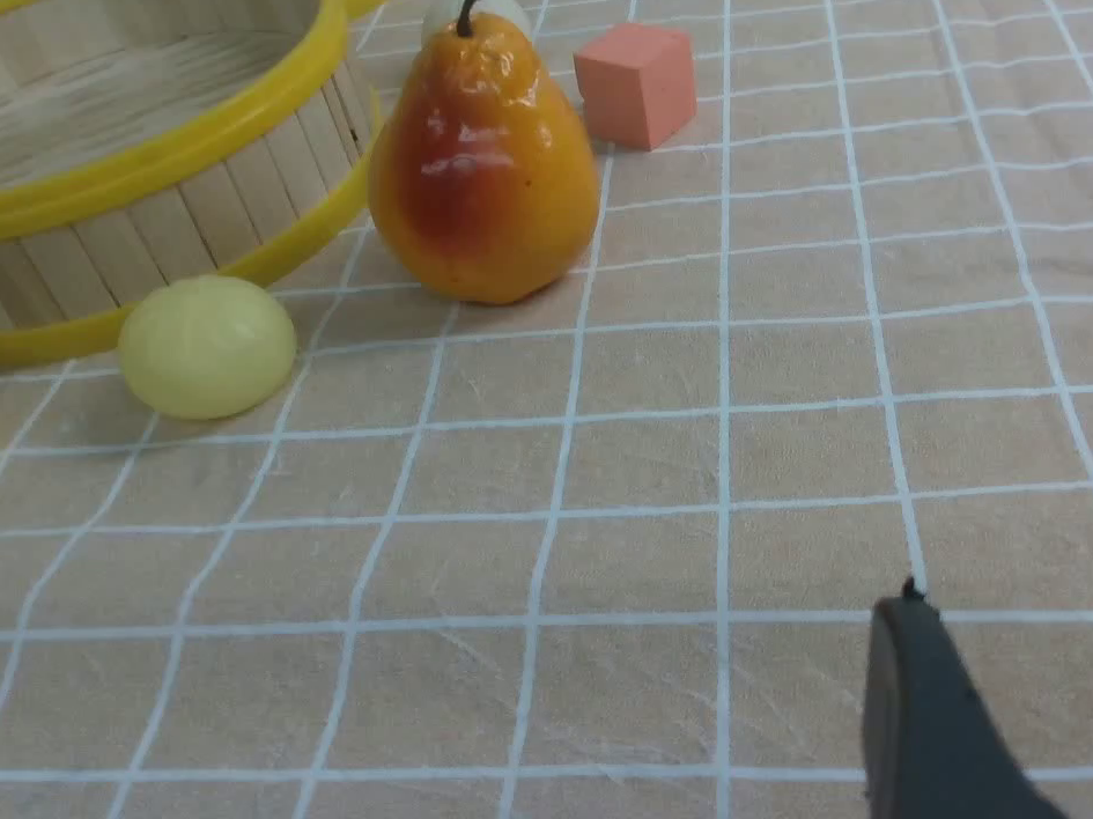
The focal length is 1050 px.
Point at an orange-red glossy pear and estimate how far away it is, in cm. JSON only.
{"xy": [481, 186], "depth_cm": 33.1}
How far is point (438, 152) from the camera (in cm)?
32.9
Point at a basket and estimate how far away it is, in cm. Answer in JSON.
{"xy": [81, 201], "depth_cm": 35.5}
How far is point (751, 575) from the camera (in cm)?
27.0
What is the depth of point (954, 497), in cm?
27.7
